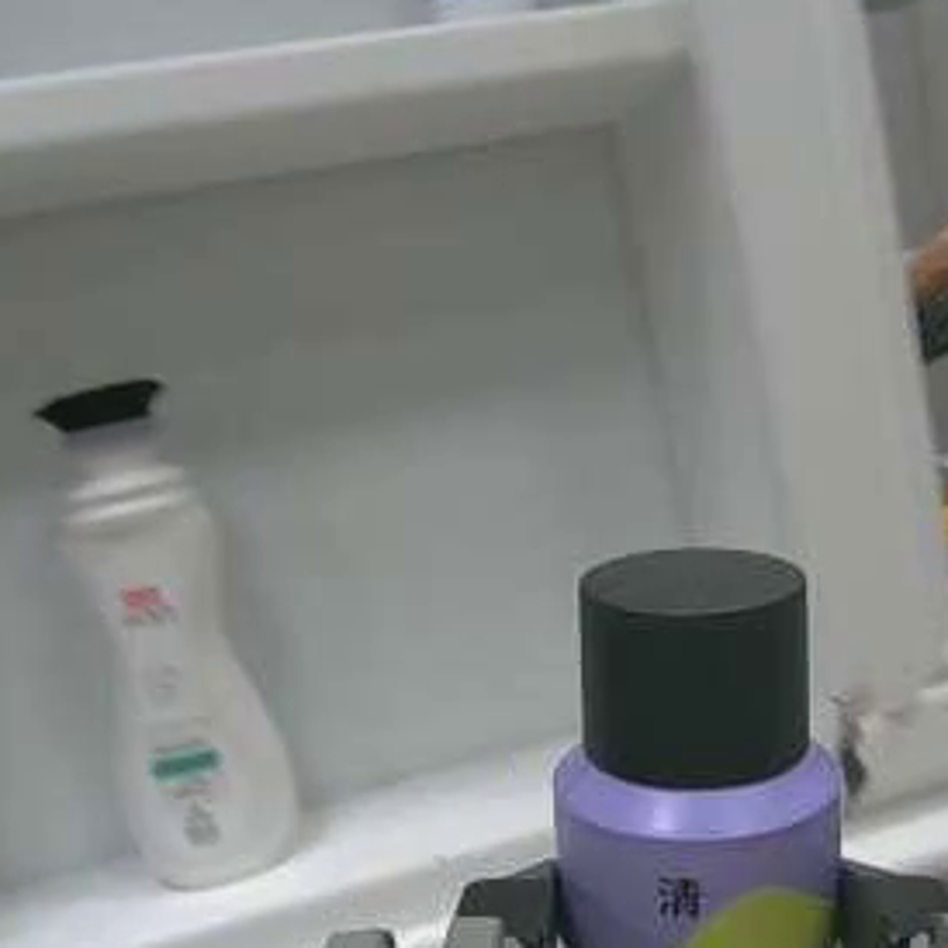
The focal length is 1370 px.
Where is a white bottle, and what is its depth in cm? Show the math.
Position in the image: (205, 783)
Edges: (93, 388), (233, 877)
Size in the image = √((233 − 93)² + (877 − 388)²) = 509 px
Actual size ≈ 14.4 cm
Depth = focal length × actual size / size in the image = 1370 × 14.4 / 509 = 38.8 cm
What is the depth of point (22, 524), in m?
0.421
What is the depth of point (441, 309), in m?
0.454
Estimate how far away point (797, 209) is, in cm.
37.6
